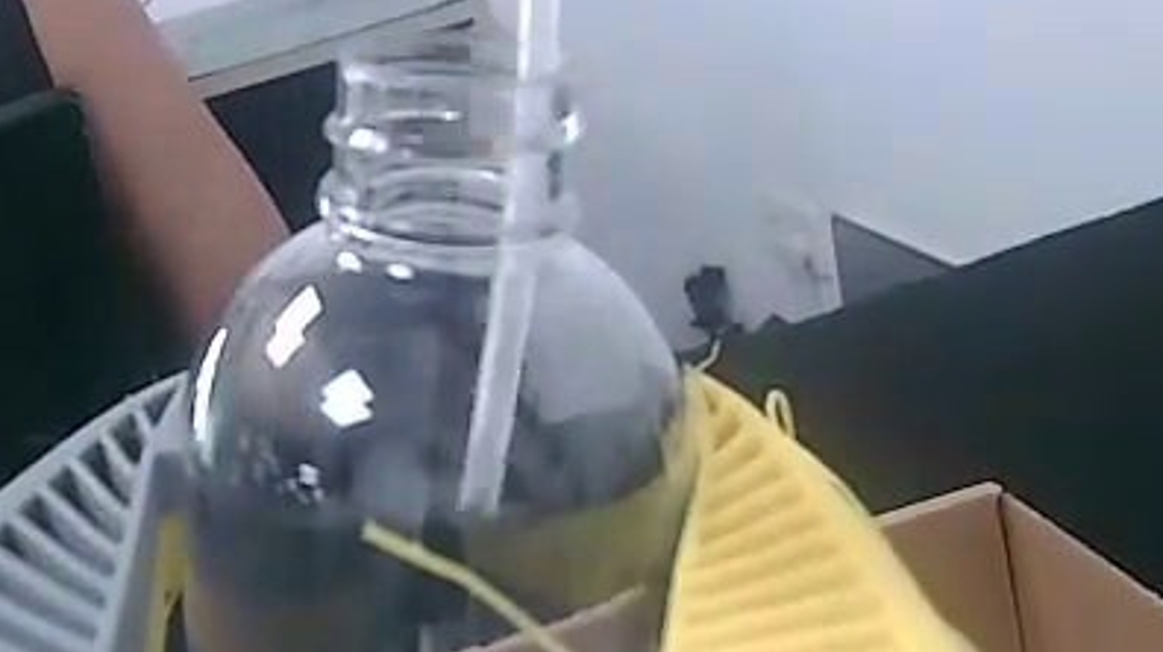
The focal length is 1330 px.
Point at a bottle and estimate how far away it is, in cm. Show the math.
Location: (336, 374)
Opposite edges: (196, 458), (687, 468)
Size in pixels = sqrt((687 - 196)^2 + (468 - 458)^2) = 491 px
Real size ≈ 3.9 cm
Depth = focal length * real size / size in pixels = 1330 * 3.9 / 491 = 10.6 cm
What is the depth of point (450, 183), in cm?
10.6
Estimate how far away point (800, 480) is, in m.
0.105
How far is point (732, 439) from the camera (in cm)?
11.2
